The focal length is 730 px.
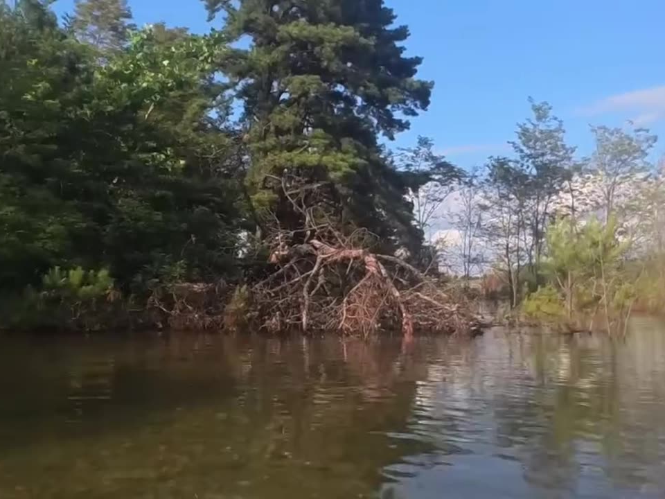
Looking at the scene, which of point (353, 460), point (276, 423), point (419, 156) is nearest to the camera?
point (353, 460)

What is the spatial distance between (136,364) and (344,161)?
40.0 feet

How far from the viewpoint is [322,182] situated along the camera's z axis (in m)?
23.5

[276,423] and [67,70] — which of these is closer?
[276,423]

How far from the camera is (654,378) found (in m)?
11.9

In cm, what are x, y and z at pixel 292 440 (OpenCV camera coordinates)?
(-40, 190, 723)

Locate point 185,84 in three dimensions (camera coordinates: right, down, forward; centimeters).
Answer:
(-468, -525, 2308)

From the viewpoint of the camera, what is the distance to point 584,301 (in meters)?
24.4

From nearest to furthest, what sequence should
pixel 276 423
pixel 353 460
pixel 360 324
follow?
pixel 353 460
pixel 276 423
pixel 360 324

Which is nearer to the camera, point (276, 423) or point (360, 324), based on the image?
point (276, 423)

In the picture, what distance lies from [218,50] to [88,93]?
5.57m

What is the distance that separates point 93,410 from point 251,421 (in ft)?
6.20

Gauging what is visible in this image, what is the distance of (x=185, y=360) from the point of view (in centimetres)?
1356

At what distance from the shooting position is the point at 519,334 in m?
21.1

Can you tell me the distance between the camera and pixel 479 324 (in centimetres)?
2011

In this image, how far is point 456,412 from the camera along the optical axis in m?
8.97

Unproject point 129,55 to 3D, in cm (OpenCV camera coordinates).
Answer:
(-653, -621, 2316)

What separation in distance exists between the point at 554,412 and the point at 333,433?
305 centimetres

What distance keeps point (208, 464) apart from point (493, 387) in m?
5.87

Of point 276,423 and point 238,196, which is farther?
point 238,196

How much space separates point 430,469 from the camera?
6242 millimetres

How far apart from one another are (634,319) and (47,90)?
22.3 metres

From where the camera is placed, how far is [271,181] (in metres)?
23.9
